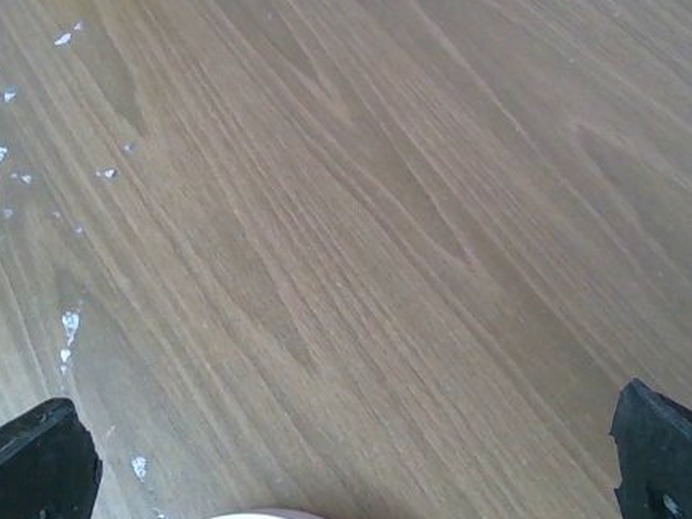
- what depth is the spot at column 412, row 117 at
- 0.264 m
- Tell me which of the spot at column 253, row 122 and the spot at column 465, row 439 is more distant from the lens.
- the spot at column 253, row 122
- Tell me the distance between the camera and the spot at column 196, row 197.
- 0.270 m
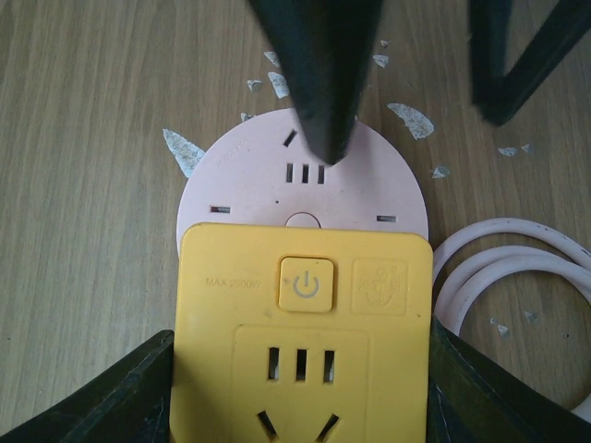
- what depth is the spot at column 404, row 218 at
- 0.146 m
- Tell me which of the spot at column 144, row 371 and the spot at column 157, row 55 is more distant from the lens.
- the spot at column 157, row 55
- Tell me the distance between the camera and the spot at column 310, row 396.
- 0.081 m
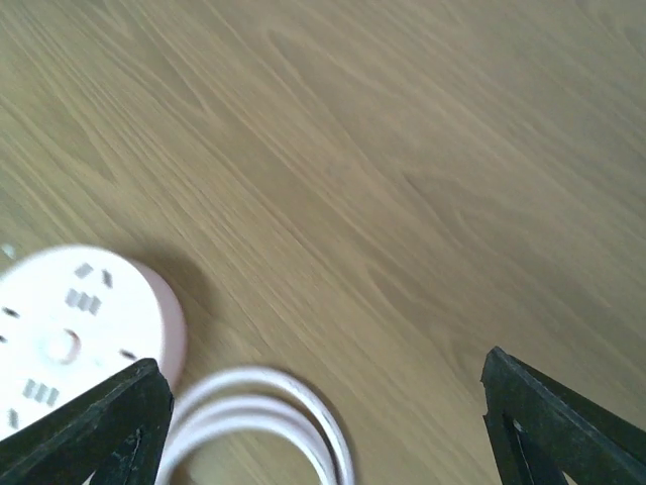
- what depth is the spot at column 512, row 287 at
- 0.218 m
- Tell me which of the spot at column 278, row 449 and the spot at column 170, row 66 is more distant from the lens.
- the spot at column 170, row 66
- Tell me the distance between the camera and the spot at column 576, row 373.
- 0.206 m
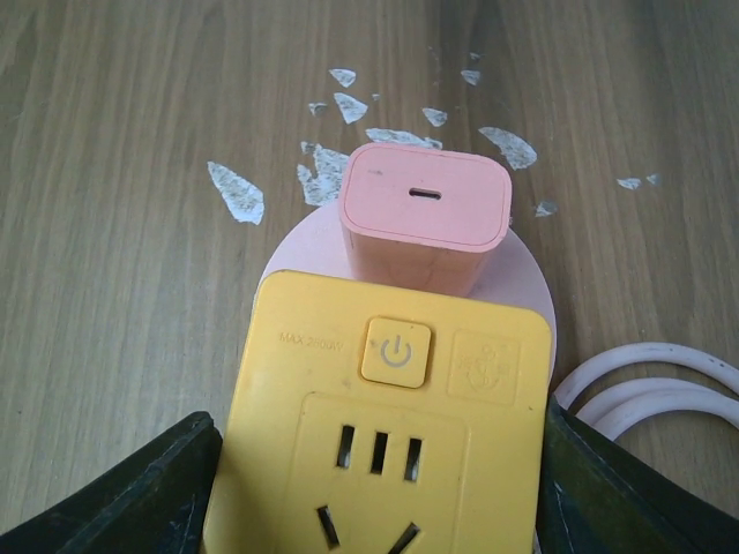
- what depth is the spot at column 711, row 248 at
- 0.182 m
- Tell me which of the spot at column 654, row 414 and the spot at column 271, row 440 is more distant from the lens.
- the spot at column 654, row 414
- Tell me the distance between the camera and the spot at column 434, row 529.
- 0.079 m
